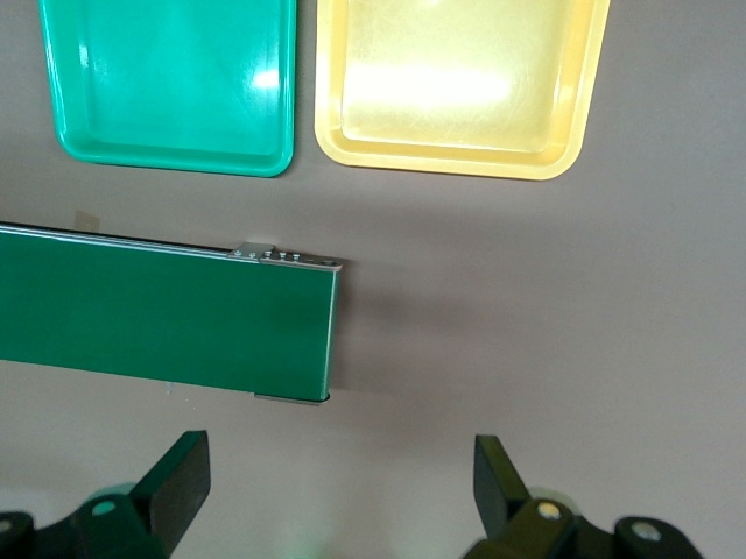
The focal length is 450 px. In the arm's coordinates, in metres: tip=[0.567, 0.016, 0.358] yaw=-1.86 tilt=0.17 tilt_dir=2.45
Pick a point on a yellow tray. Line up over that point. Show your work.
Yellow tray: pixel (441, 86)
Spot straight below the gripper: (383, 250)
Offset right in the picture ≈ 0.059 m
Offset up in the picture ≈ 0.170 m
Picture right, in the arm's axes = (cos(yaw), sin(yaw)) = (cos(-1.86), sin(-1.86)) = (-0.285, -0.958)
Picture up, in the arm's axes = (-sin(yaw), cos(yaw)) = (0.958, -0.285)
Move = offset right × picture right + offset up × picture up = 0.059 × (-0.285, -0.958) + 0.170 × (0.958, -0.285) = (0.146, -0.105) m
Target = tip + move = (0.567, 0.016) + (0.146, -0.105) = (0.713, -0.089) m
Distance to move = √(0.146² + (-0.105)²) = 0.180 m
Lined up before the move (within 0.02 m)? 0.180 ≥ 0.02, so no
